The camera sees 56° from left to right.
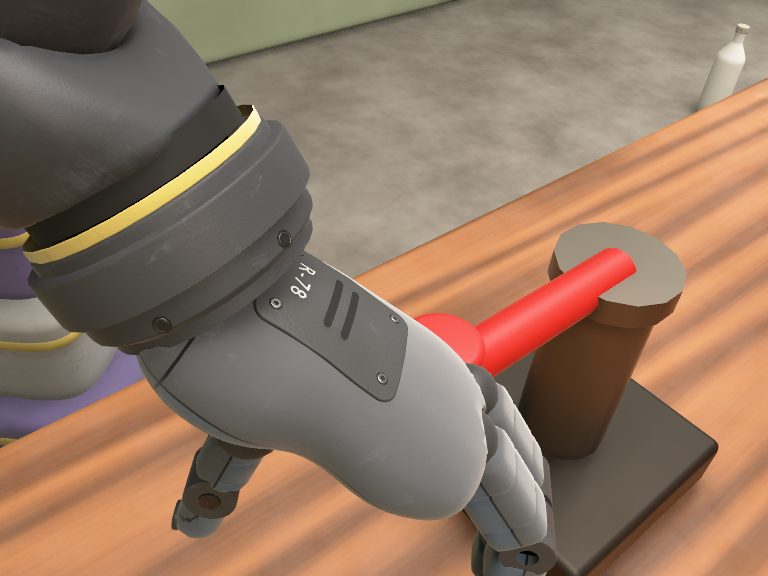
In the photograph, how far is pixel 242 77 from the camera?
7.979 feet

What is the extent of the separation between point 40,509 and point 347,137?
1849 millimetres

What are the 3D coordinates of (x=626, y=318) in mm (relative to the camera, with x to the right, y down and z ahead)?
(119, 15, 356)

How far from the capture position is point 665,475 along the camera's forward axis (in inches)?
17.37

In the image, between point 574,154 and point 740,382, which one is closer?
point 740,382

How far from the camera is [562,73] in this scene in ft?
8.64

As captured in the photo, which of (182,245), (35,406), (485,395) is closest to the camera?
(182,245)

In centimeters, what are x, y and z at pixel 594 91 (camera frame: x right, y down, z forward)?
(73.6, -68.7, 254.1)

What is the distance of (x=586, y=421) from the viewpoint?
42.0 centimetres

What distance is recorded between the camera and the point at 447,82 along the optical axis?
2.51 meters

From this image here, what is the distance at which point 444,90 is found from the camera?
2.47m

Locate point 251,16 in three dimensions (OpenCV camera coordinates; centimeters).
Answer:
(-45.1, -92.4, 247.5)

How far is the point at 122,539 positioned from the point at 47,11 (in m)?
0.37

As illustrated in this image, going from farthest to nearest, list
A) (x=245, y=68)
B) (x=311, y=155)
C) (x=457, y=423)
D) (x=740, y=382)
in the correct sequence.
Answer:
(x=245, y=68)
(x=311, y=155)
(x=740, y=382)
(x=457, y=423)

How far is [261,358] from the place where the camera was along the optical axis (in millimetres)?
155

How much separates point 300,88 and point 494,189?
79.0cm

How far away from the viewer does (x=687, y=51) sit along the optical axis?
2865 millimetres

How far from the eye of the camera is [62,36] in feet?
0.42

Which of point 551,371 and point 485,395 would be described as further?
point 551,371

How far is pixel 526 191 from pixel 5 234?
155.5 cm

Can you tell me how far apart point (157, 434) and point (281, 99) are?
1990mm

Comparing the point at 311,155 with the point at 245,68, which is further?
the point at 245,68

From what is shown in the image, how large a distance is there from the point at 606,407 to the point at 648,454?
63mm
